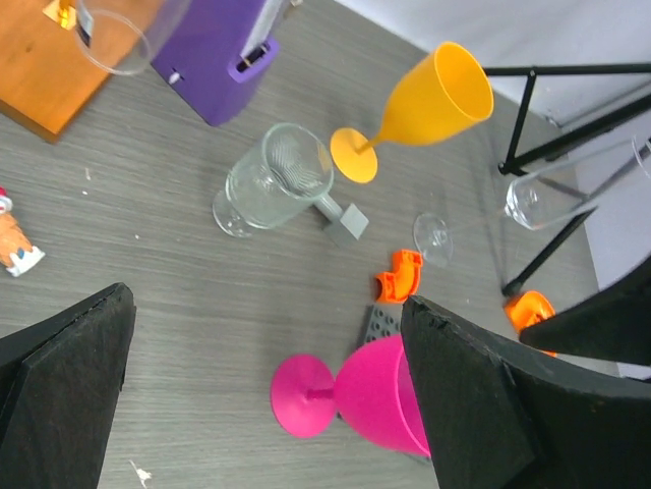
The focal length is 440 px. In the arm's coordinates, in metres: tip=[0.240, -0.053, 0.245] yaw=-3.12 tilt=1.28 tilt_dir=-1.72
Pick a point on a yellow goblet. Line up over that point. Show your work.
Yellow goblet: pixel (441, 99)
Spot straight below the gripper: (120, 362)
Offset right in the picture ≈ 0.224 m
Offset up in the picture ≈ 0.230 m
Picture right, in the arm's axes = (cos(yaw), sin(yaw)) = (cos(-3.12), sin(-3.12)) = (-1.000, -0.022)
Picture up, in the arm's axes = (-sin(yaw), cos(yaw)) = (0.022, -1.000)
Move = offset right × picture right + offset up × picture up = 0.224 × (-1.000, -0.022) + 0.230 × (0.022, -1.000) = (-0.219, -0.235) m
New position = tip + move = (0.240, -0.053) + (-0.219, -0.235) = (0.021, -0.288) m
Distance to move = √((-0.219)² + (-0.235)²) = 0.321 m
Lined up already (within 0.02 m)? 0.321 ≥ 0.02, so no
